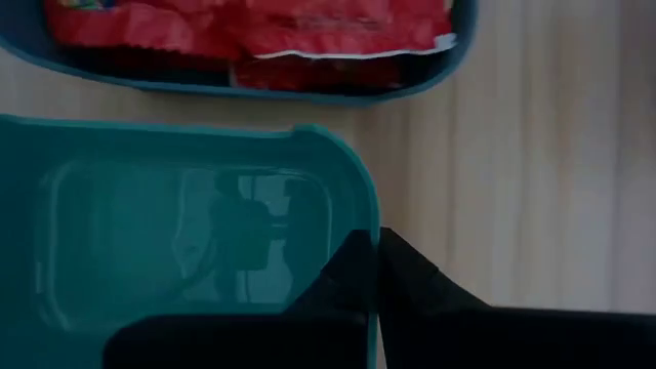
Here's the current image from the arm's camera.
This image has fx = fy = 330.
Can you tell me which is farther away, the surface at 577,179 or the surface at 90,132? surface at 577,179
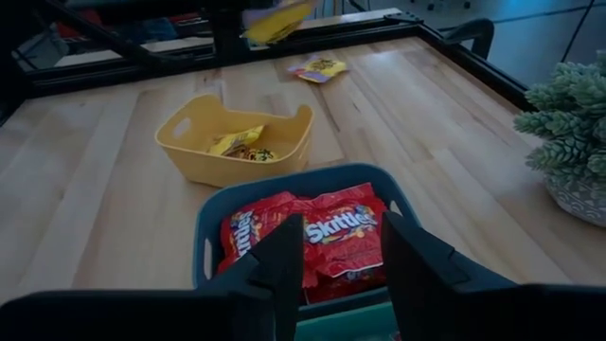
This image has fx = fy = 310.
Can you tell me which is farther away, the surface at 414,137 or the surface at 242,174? surface at 414,137
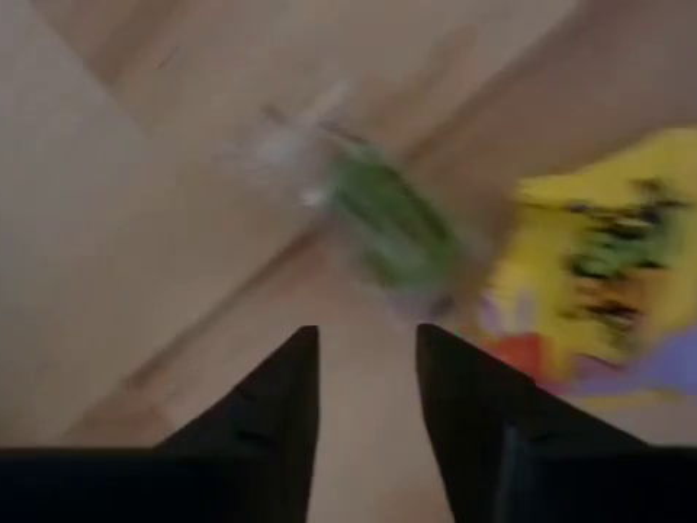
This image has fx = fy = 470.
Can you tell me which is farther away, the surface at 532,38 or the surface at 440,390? surface at 532,38
